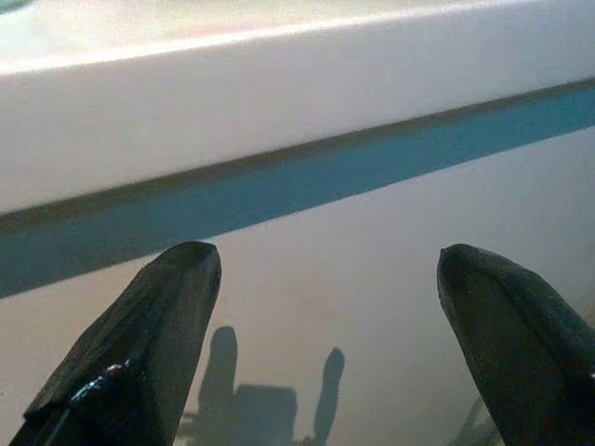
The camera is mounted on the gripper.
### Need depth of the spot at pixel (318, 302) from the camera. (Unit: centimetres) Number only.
21.0

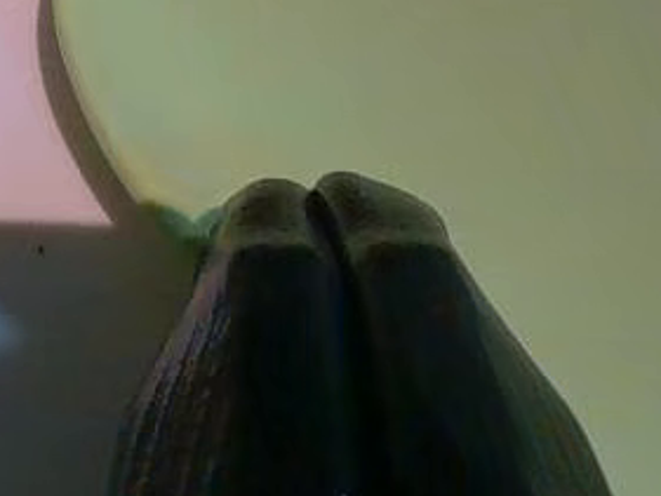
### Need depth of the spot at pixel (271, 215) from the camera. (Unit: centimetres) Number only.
9.3

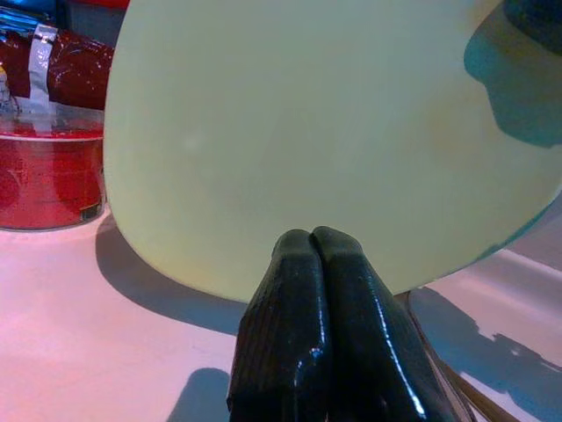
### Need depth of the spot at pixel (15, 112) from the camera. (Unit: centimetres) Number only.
36.6

